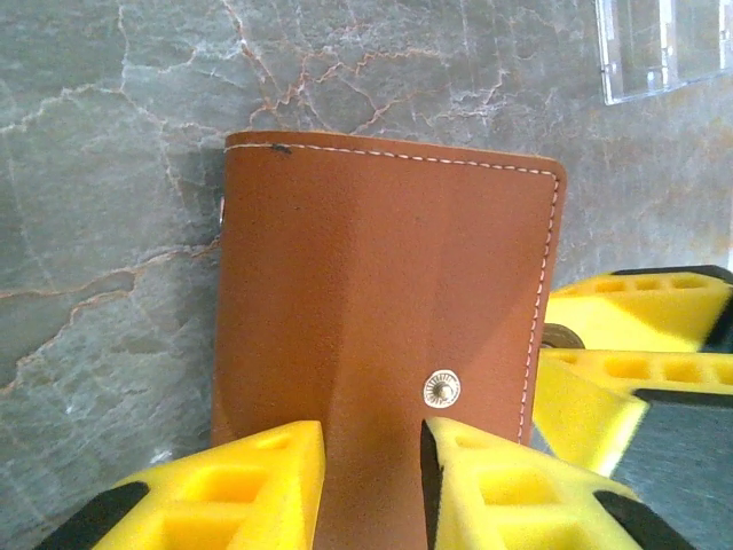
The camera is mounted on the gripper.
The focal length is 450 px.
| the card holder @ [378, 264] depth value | 9.2 cm |
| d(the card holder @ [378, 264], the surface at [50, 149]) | 6.5 cm |
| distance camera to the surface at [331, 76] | 12.4 cm |
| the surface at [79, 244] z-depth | 8.5 cm |
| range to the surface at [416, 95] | 14.8 cm |
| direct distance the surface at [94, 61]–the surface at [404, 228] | 6.8 cm |
